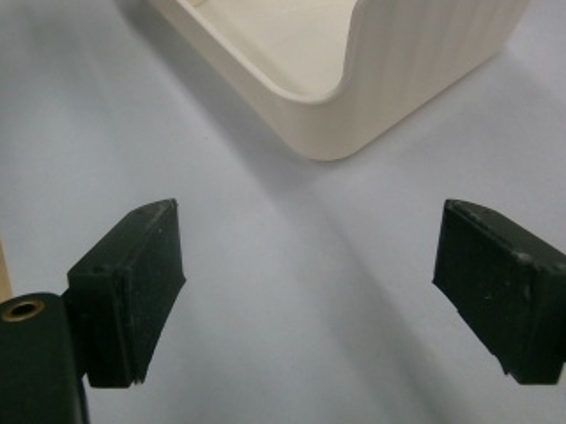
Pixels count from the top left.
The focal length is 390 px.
The spot at pixel (179,166) is at a depth of 0.20 m.
The 3D distance between the spot at pixel (264,292) and the spot at pixel (204,122) comes to 0.10 m.
The camera sees the spot at pixel (285,166) at a depth of 0.18 m.
Weighing the spot at pixel (264,292) against the spot at pixel (30,113) for camera distance, the nearer is the spot at pixel (264,292).
From the camera's viewpoint, the closer of the spot at pixel (375,333) and the spot at pixel (204,122) is the spot at pixel (375,333).
